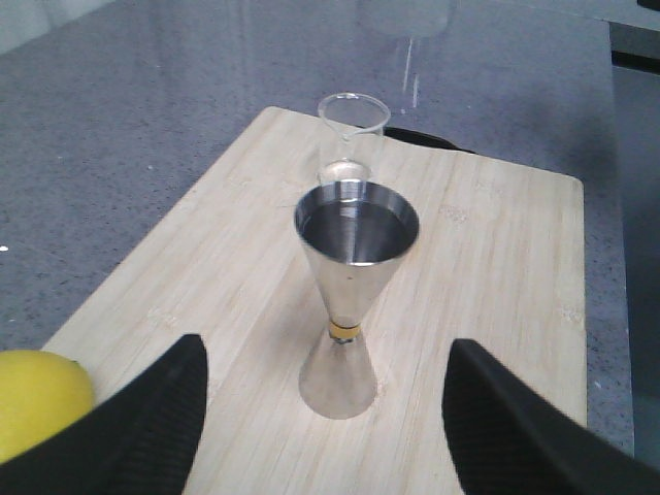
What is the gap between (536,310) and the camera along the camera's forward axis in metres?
0.307

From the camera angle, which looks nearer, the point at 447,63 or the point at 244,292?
the point at 244,292

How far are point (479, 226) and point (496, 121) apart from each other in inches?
7.40

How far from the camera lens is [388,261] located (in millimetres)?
171

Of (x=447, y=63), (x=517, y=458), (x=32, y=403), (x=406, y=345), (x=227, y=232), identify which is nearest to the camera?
(x=517, y=458)

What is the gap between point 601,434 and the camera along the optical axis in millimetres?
271

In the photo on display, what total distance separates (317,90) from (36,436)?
1.372ft

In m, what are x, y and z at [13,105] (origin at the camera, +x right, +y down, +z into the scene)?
(-0.289, -0.111, 0.469)

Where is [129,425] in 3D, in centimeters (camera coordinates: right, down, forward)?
(-3.0, 2.9, 7.5)

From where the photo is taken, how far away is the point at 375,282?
0.182 metres

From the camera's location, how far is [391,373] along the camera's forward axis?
10.66 inches

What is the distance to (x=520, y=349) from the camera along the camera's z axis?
28.6 centimetres

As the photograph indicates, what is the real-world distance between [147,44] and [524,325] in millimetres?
502

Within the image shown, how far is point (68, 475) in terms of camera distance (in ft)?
0.205

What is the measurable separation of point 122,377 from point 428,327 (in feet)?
0.545

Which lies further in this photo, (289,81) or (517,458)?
(289,81)

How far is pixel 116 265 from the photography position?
1.100 ft

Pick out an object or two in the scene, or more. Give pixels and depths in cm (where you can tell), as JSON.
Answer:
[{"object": "jigger", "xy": [351, 299], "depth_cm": 19.2}, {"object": "beaker", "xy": [351, 144]}]
